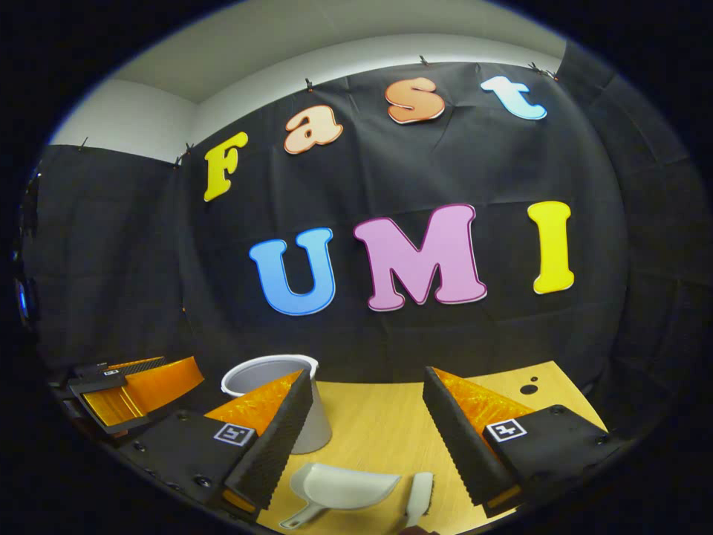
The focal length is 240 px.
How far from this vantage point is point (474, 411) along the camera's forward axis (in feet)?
0.26

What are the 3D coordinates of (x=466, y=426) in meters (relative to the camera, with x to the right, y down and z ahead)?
(0.046, 0.075, 0.070)

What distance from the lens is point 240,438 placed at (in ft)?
0.19

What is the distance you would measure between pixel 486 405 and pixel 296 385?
10.4 cm

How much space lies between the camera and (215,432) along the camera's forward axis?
0.193ft

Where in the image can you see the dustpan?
[342,487]

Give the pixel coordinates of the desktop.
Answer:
(387, 431)

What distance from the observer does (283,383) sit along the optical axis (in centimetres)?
12.2

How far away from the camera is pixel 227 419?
0.07 m

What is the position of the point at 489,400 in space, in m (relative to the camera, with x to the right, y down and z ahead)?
(0.066, 0.074, 0.087)

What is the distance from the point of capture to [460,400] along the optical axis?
0.306 feet

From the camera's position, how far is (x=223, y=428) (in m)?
0.06

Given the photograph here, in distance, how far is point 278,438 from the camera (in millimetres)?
75
